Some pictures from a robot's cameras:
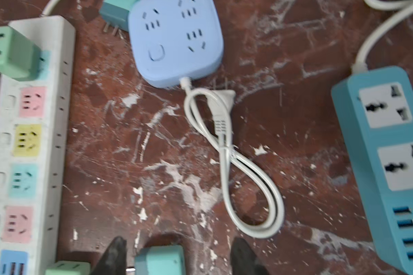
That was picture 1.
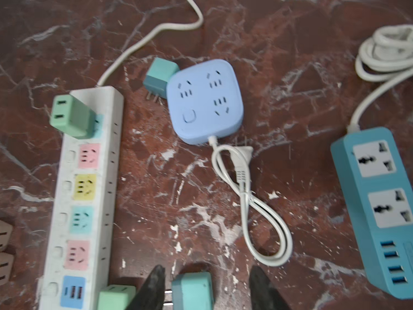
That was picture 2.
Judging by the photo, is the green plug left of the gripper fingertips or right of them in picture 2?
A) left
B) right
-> A) left
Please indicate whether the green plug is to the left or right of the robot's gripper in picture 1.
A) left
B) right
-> A) left
